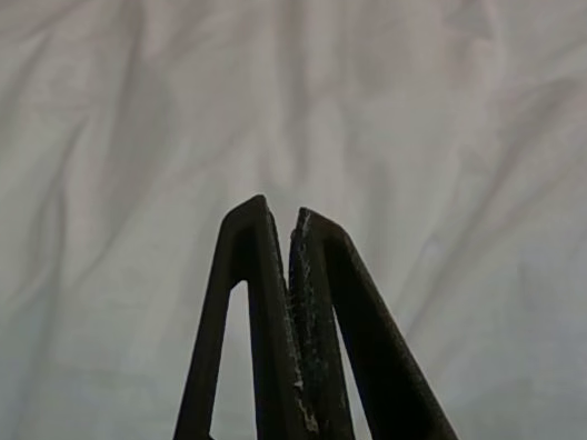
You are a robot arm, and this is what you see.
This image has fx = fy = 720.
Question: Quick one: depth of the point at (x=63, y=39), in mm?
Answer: Estimated at 579 millimetres.

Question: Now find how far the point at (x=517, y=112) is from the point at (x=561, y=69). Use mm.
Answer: It comes to 127 millimetres.

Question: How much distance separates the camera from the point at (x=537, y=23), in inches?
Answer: Around 26.7 inches.

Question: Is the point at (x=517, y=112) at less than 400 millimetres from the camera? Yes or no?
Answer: No

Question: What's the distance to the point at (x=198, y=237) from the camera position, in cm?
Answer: 40.6 centimetres, roughly.

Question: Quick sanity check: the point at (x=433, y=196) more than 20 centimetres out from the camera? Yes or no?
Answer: Yes

